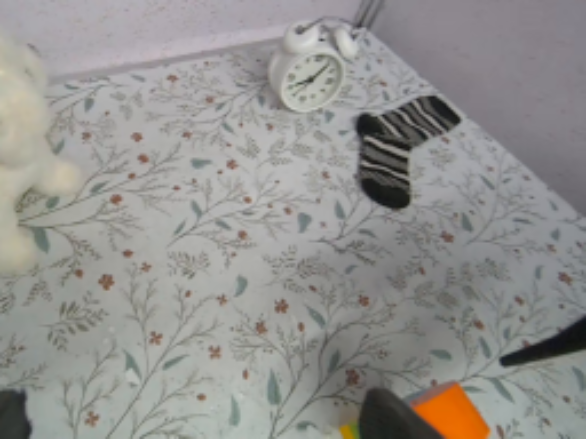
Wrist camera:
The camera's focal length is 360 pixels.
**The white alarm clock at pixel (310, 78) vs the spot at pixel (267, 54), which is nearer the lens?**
The white alarm clock at pixel (310, 78).

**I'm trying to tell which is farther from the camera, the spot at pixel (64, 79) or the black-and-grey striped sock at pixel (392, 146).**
The black-and-grey striped sock at pixel (392, 146).

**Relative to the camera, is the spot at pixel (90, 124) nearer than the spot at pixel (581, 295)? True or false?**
True.

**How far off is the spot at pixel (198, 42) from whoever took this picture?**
24.9 inches.

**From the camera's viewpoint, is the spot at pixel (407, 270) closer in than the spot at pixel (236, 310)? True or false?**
False.

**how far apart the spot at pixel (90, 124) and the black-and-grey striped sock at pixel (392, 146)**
18.3 inches.

